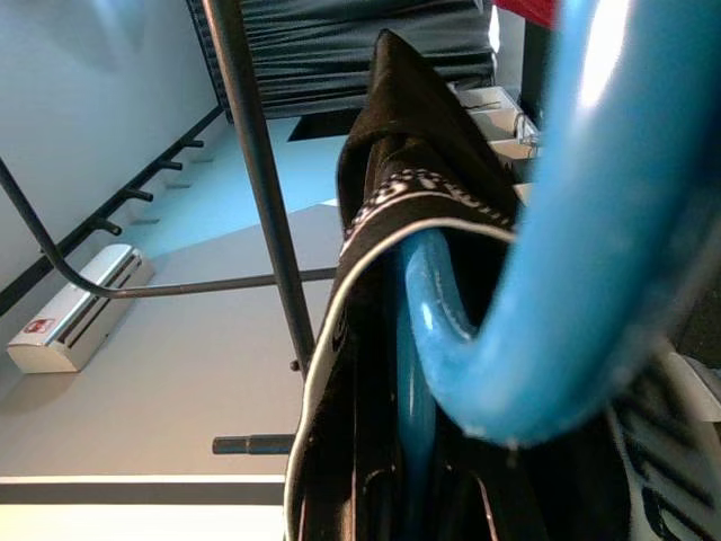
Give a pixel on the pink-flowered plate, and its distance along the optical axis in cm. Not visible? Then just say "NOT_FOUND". NOT_FOUND
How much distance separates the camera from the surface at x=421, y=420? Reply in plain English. It's about 6.9 centimeters away.
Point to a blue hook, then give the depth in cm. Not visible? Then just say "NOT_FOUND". x=531, y=225, 6.5 centimeters
